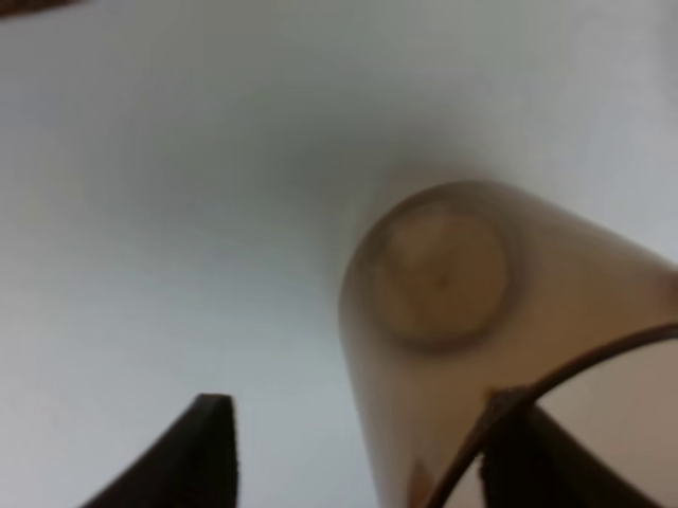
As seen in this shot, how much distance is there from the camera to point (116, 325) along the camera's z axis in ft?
0.533

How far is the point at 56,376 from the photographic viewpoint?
164 millimetres

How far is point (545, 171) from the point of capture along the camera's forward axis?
0.553 feet

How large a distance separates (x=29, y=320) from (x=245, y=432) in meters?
0.063

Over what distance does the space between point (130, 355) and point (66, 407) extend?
0.87 inches

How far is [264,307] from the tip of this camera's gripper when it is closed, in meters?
0.053

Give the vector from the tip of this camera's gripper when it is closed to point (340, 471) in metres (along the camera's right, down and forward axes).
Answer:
(-0.005, 0.033, 0.066)

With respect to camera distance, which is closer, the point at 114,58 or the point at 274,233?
the point at 114,58

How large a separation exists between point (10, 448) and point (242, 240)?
0.269ft

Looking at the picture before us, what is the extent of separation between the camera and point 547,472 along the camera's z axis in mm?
91

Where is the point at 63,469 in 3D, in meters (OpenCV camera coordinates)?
(-0.075, 0.056, 0.173)

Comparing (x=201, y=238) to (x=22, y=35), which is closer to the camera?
(x=22, y=35)

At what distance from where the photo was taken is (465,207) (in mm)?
165

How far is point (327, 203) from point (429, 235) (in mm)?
27

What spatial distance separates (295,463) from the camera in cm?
18.6

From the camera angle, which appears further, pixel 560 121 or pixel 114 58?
pixel 560 121

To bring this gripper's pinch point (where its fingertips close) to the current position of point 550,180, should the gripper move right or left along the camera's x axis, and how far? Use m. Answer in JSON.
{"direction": "right", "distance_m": 0.050}

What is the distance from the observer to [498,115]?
16.1cm

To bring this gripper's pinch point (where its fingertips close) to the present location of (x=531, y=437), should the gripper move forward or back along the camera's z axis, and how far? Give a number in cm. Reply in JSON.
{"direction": "back", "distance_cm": 2.4}

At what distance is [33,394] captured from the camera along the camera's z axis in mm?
165

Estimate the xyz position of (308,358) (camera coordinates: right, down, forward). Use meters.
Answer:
(-0.010, 0.027, 0.175)

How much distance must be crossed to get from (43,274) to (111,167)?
1.23 inches

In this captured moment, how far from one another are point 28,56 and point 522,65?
4.42 inches

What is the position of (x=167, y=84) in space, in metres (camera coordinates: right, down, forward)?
(-0.040, -0.039, 0.145)

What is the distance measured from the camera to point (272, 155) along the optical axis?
154mm
